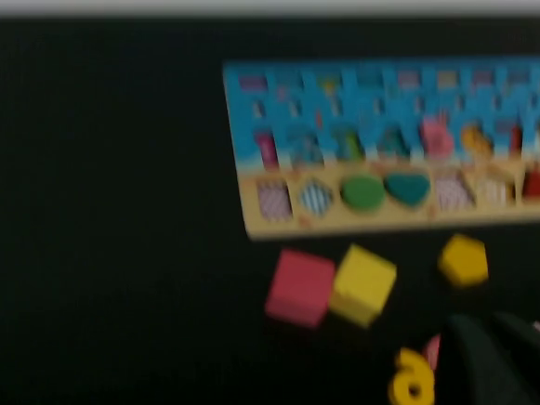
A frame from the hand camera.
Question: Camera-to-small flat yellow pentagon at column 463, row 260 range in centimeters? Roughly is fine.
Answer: approx. 44 centimeters

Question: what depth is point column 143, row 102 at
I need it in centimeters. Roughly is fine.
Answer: approx. 51 centimeters

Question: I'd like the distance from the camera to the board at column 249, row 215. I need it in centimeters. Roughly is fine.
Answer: approx. 46 centimeters

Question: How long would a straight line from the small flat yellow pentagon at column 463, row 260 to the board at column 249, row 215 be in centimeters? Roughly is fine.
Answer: approx. 17 centimeters

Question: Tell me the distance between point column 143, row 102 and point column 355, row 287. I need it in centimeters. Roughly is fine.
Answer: approx. 26 centimeters

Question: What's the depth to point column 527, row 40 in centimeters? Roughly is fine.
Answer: approx. 65 centimeters

